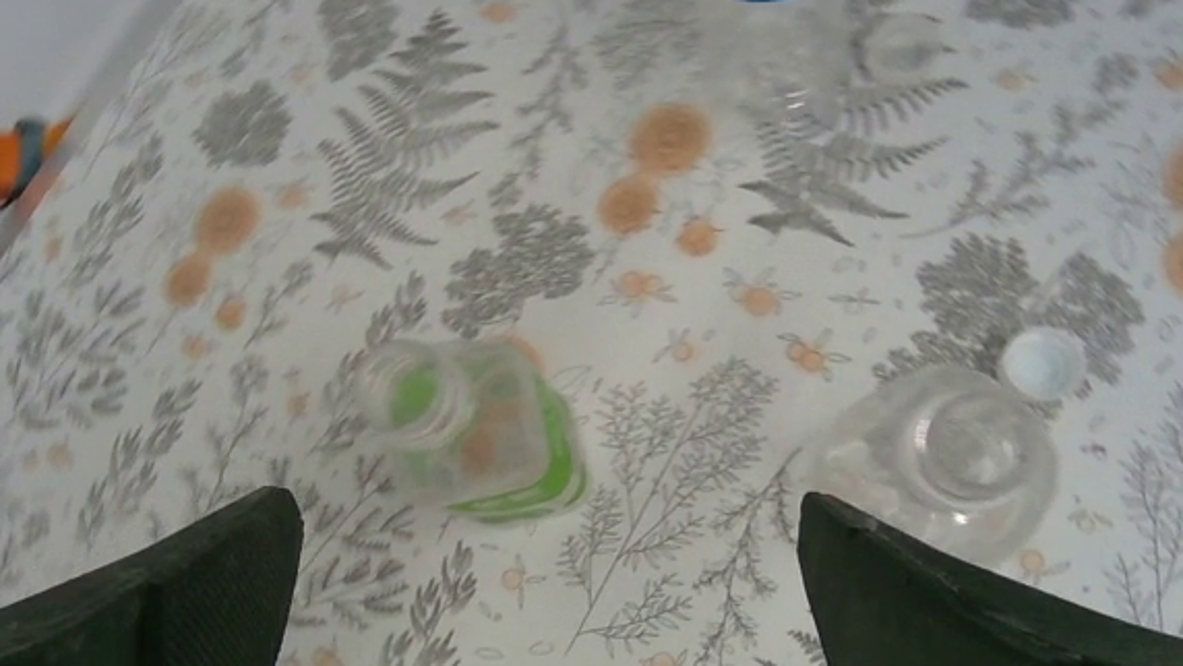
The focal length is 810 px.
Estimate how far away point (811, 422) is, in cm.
36.2
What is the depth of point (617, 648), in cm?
36.0
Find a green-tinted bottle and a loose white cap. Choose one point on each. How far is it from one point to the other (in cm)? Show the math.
Green-tinted bottle: at (478, 427), depth ≈ 26.1 cm
Loose white cap: at (1043, 365), depth ≈ 33.7 cm
Gap in the image plane ≈ 23.3 cm
Depth gap = 33.7 - 26.1 = 7.6 cm
Straight-line distance = sqrt(gap in the image plane^2 + depth gap^2) = sqrt(23.3^2 + 7.6^2) = 24.5 cm
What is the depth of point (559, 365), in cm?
39.6
